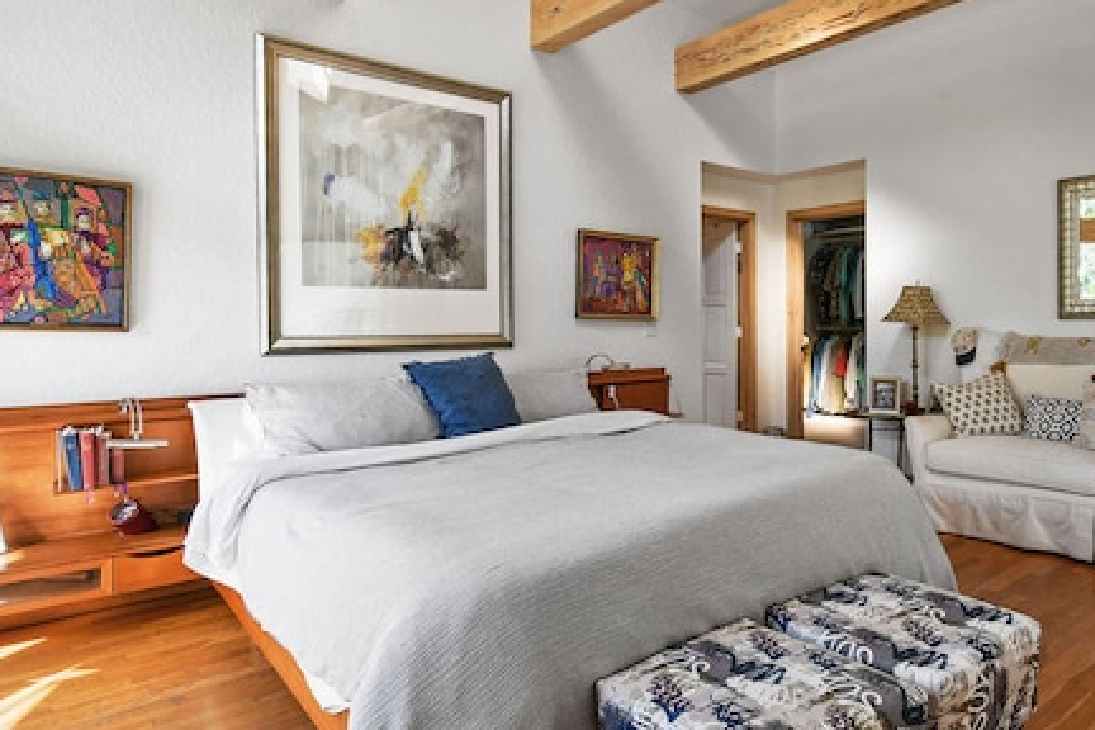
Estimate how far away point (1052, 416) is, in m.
3.957
